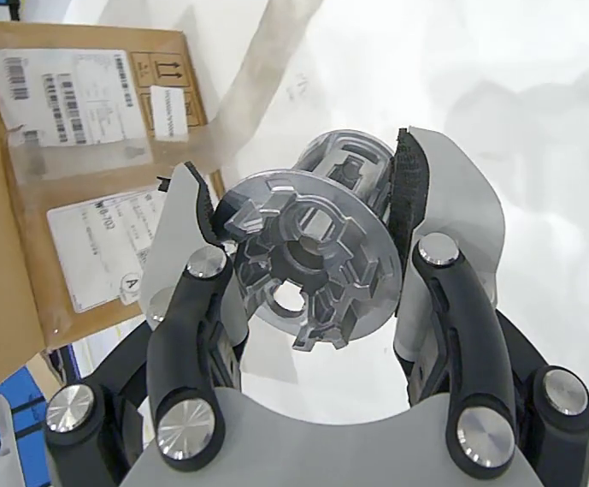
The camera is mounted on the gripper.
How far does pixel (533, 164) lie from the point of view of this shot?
6.7 inches.
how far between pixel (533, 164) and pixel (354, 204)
4.6 inches.
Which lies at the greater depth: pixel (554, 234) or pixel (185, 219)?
Pixel (554, 234).
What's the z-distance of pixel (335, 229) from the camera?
4.3 inches.
